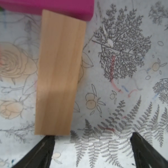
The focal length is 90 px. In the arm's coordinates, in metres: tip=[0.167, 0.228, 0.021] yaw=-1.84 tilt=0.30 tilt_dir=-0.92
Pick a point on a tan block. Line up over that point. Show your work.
Tan block: pixel (60, 72)
Spot straight below the gripper: (91, 129)
Gap right in the image: about -0.026 m
Gap up in the image: about 0.062 m
Image right, in the arm's axes = (cos(yaw), sin(yaw)) = (cos(-1.84), sin(-1.84)) = (-0.266, -0.964)
Image up, in the arm's axes = (-sin(yaw), cos(yaw)) = (0.964, -0.266)
Move = gap right * image right + gap up * image up = -0.026 * (-0.266, -0.964) + 0.062 * (0.964, -0.266) = (0.067, 0.009) m
Target = tip + move = (0.167, 0.228) + (0.067, 0.009) = (0.234, 0.237) m
Distance to move = sqrt(0.067^2 + 0.009^2) = 0.068 m
Lined up already (within 0.02 m)? 0.068 >= 0.02, so no
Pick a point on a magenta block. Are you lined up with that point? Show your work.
Magenta block: pixel (47, 5)
Spot straight below the gripper: (91, 129)
Gap right in the image: about -0.032 m
Gap up in the image: about 0.102 m
Image right, in the arm's axes = (cos(yaw), sin(yaw)) = (cos(-1.84), sin(-1.84)) = (-0.266, -0.964)
Image up, in the arm's axes = (-sin(yaw), cos(yaw)) = (0.964, -0.266)
Move = gap right * image right + gap up * image up = -0.032 * (-0.266, -0.964) + 0.102 * (0.964, -0.266) = (0.107, 0.004) m
Target = tip + move = (0.167, 0.228) + (0.107, 0.004) = (0.274, 0.232) m
Distance to move = sqrt(0.107^2 + 0.004^2) = 0.107 m
Lined up (within 0.02 m)? 0.107 >= 0.02, so no
